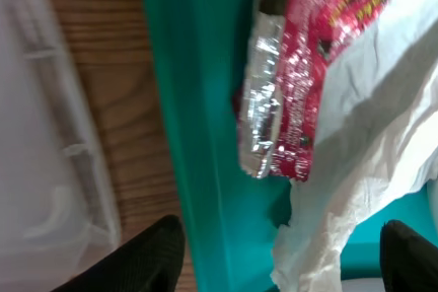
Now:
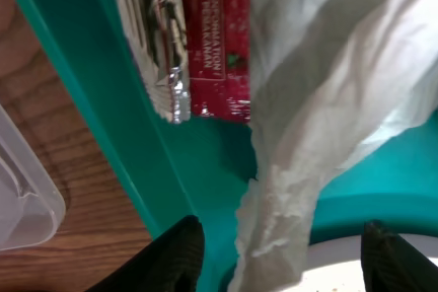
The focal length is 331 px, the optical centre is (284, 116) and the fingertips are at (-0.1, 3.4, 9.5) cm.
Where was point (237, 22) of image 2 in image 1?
[312, 117]
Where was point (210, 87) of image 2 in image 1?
[286, 156]
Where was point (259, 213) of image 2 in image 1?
[311, 247]
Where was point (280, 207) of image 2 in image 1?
[330, 242]
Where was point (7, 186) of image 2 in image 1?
[81, 215]
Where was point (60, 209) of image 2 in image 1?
[116, 240]
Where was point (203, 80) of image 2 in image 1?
[283, 151]
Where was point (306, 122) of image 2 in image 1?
[354, 184]
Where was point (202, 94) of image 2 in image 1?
[280, 160]
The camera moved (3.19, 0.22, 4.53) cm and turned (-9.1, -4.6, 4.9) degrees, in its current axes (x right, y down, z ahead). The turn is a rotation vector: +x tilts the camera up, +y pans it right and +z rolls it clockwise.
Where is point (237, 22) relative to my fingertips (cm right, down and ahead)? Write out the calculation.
Same point in image 1: (312, 117)
Lens distortion: small
Corrected for the turn = (312, 117) rotated by (9.1, 4.6, -4.9) degrees = (337, 60)
Shift in x = 337 - 237 = 100 px
Pixels from centre = 337 - 284 = 53 px
Depth = (focal length * move right - pixels from centre * move ahead) / shift = (331 * 3.19 - 53 * 4.53) / 100 = (1055.89 - 240.09) / 100 = 815.8 / 100 = 8.2 cm
Right of the camera = (x - centre x) * depth / focal length = (237 - 284) * 8.2 / 331 = -1.2 cm
Down from the camera = (y - centre y) * depth / focal length = (22 - 116) * 8.2 / 331 = -2.3 cm
Offset = (right, down, depth) - fingertips = (-1.2, -2.3, 8.2) - (-0.1, 3.4, 9.5) = (-1.1, -5.7, -1.3) cm
Is that point where the fingertips would close? no
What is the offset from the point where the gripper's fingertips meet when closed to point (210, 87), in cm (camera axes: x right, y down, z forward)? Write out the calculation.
Same point in image 1: (286, 156)
Lens distortion: small
Corrected for the turn = (286, 156) rotated by (9.1, 4.6, -4.9) degrees = (314, 102)
Shift in x = 314 - 210 = 104 px
Pixels from centre = 314 - 284 = 30 px
Depth = (focal length * move right - pixels from centre * move ahead) / shift = (331 * 3.19 - 30 * 4.53) / 104 = (1055.89 - 135.9) / 104 = 919.99 / 104 = 8.8 cm
Right of the camera = (x - centre x) * depth / focal length = (210 - 284) * 8.8 / 331 = -2.0 cm
Down from the camera = (y - centre y) * depth / focal length = (87 - 116) * 8.8 / 331 = -0.8 cm
Offset = (right, down, depth) - fingertips = (-2.0, -0.8, 8.8) - (-0.1, 3.4, 9.5) = (-1.9, -4.2, -0.7) cm
Is that point where the fingertips would close? no
